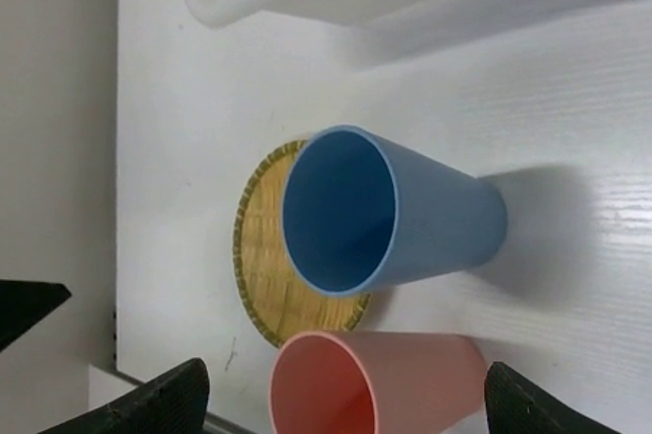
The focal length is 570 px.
Would the gripper still be short of the woven plate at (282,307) after advancing 30 centimetres in the direction it points? (yes/no)
No.

The woven plate sits on which side of the fingers, left or right?
Left.

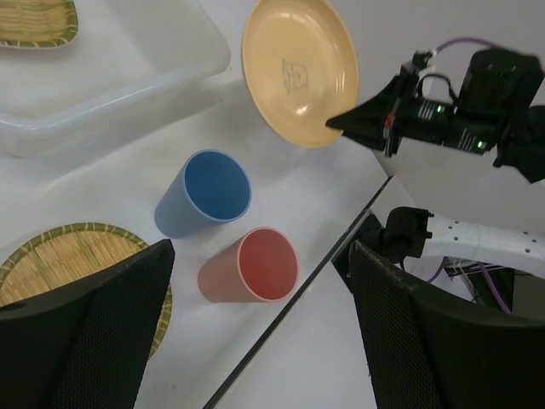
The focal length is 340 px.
Would the gripper still be short of the orange plate at (300,63) after advancing 60 centimetres in the direction it points? (yes/no)
No.

The woven plate at (69,253) sits on which side of the fingers, left or right?
Left.

